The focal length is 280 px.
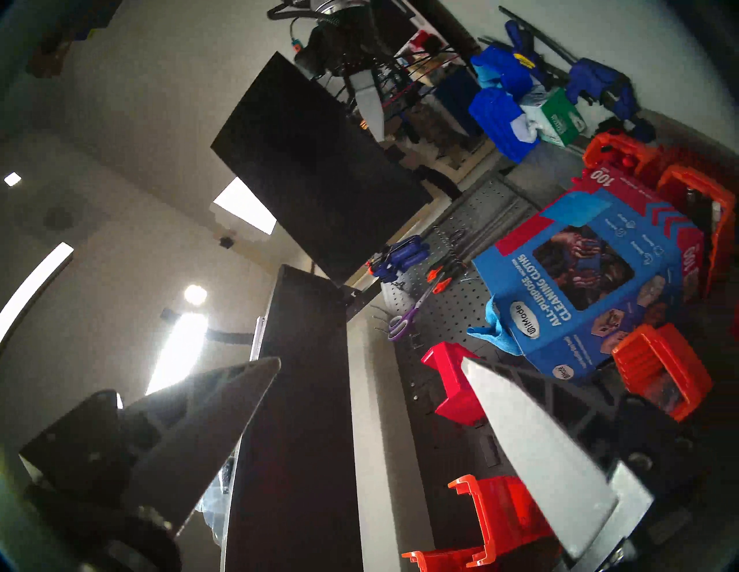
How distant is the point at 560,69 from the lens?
0.45 metres

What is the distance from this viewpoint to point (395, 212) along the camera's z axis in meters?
0.71

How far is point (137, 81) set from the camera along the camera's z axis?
6.195 ft

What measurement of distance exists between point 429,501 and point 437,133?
131.9 centimetres

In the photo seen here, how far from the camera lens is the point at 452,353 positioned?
1.542ft

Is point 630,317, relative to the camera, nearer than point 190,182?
Yes

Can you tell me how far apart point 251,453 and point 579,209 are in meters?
0.68

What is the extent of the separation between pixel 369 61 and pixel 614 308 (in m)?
0.38

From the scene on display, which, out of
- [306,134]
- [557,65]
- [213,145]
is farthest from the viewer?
[213,145]

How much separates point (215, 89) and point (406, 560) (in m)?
3.03

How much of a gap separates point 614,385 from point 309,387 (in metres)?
0.65

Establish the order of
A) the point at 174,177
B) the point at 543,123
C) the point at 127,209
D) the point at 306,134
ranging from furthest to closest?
the point at 174,177
the point at 127,209
the point at 306,134
the point at 543,123

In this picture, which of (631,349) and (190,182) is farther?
(190,182)

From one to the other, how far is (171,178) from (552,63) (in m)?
3.18

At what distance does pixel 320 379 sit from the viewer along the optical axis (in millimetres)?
765

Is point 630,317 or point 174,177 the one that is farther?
point 174,177

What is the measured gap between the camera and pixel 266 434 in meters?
0.56

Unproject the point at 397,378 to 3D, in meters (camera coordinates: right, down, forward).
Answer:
(0.094, 0.292, 0.884)

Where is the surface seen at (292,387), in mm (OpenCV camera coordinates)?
(-189, 252, 685)

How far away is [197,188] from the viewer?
2.61 meters

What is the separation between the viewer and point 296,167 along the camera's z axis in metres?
0.76

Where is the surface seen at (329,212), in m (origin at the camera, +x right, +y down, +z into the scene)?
(-0.106, -0.204, 0.758)

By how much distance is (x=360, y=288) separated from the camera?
43.73 inches
